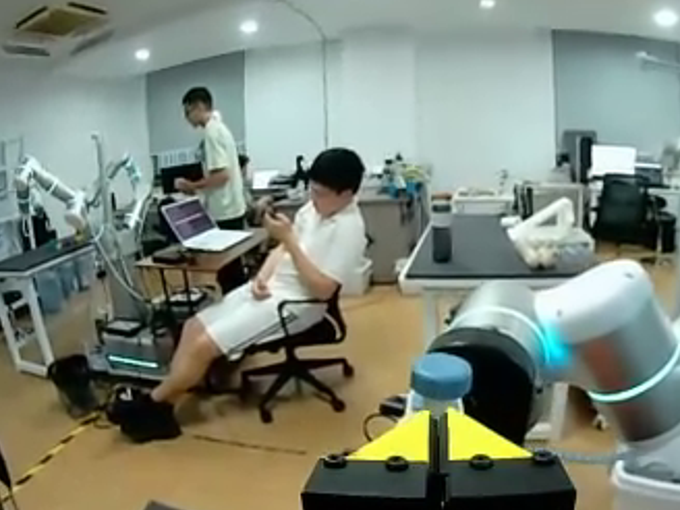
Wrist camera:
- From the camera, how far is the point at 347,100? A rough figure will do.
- about 4.7 metres
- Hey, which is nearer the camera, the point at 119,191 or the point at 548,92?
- the point at 548,92
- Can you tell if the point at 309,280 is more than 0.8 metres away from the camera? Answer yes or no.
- yes
